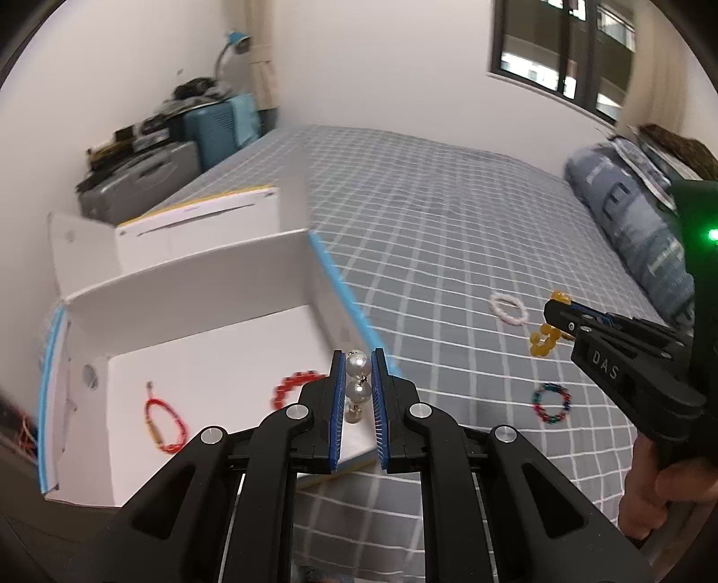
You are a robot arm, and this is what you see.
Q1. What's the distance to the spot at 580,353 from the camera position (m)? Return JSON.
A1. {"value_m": 0.096}

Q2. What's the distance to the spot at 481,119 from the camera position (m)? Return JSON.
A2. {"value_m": 0.930}

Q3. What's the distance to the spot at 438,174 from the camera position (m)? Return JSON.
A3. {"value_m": 0.872}

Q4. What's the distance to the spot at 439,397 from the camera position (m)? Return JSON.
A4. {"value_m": 0.290}

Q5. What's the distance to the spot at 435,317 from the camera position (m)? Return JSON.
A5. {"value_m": 0.379}

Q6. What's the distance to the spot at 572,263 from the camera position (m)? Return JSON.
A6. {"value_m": 0.551}

